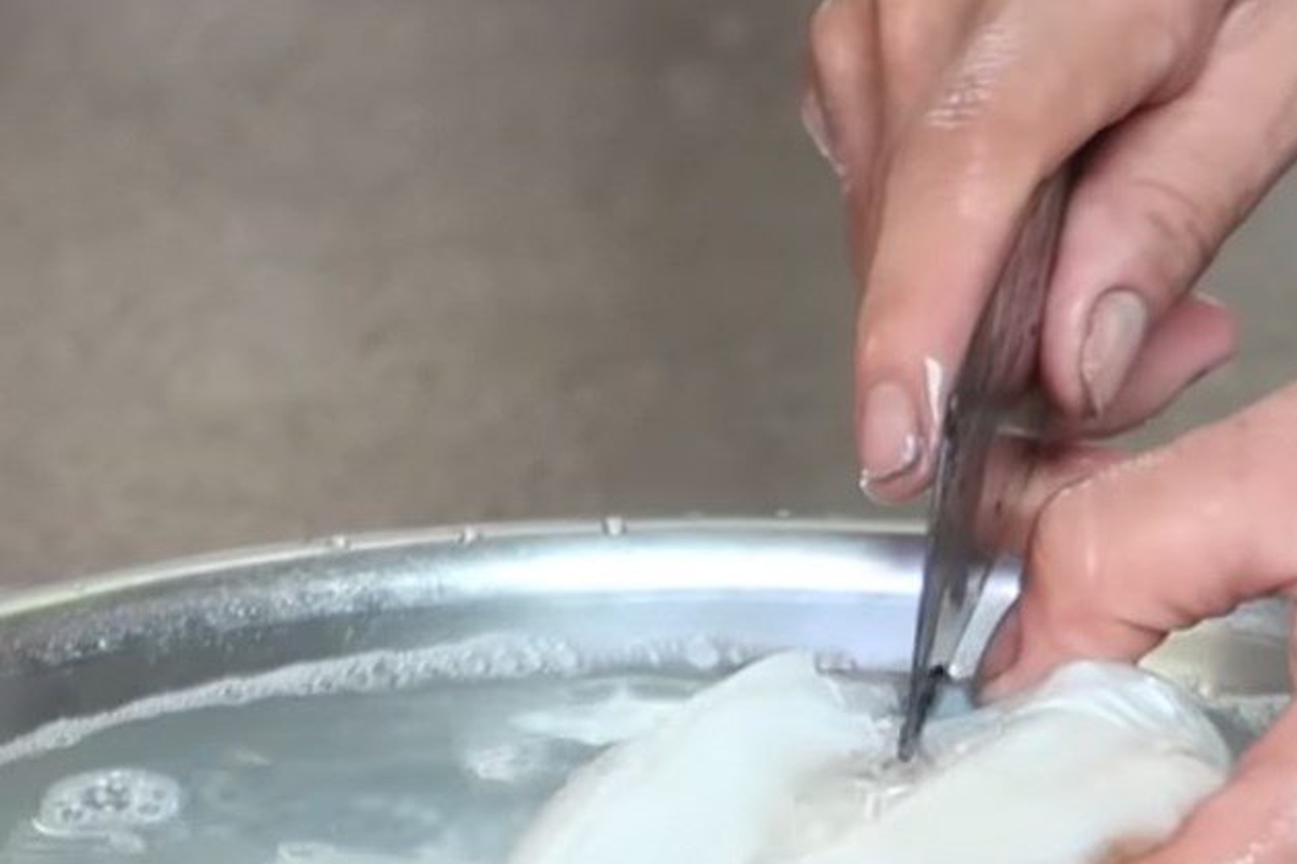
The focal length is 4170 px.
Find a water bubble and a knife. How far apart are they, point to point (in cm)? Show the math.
Water bubble: pixel (108, 802), depth: about 89.6 cm
Knife: pixel (981, 452), depth: about 80.6 cm
Difference across the image: about 19.6 cm
Depth difference = 89.6 - 80.6 = 9.0 cm
Distance = sqrt(difference across the image^2 + depth difference^2) = sqrt(19.6^2 + 9.0^2) = 21.6 cm
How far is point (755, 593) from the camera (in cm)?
97.9
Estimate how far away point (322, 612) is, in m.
0.965
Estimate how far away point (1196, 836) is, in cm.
67.8
